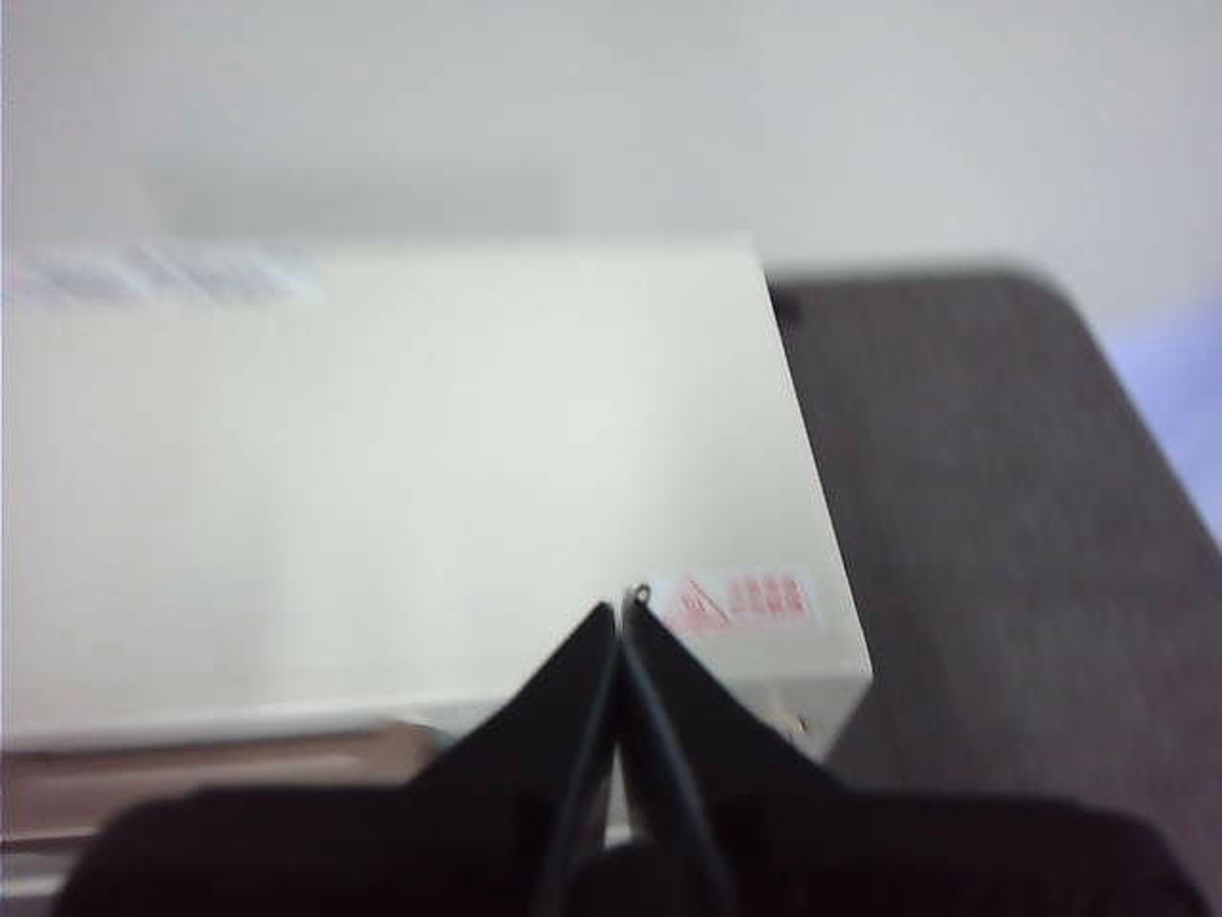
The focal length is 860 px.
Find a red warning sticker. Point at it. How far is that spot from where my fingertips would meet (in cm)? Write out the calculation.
Where the fingertips would meet: at (625, 622), depth ≈ 13.4 cm
Red warning sticker: at (745, 597), depth ≈ 28.6 cm
Forward = object depth - fingertip depth = 28.6 - 13.4 = 15.2 cm
Right of the fingertips ≈ 4.0 cm
Down from the fingertips ≈ 2.1 cm
Distance = √(forward² + right² + down²) = √(15.2² + 4.0² + 2.1²) = 15.9 cm
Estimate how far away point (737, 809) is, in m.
0.066
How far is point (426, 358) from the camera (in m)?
0.345
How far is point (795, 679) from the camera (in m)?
0.269
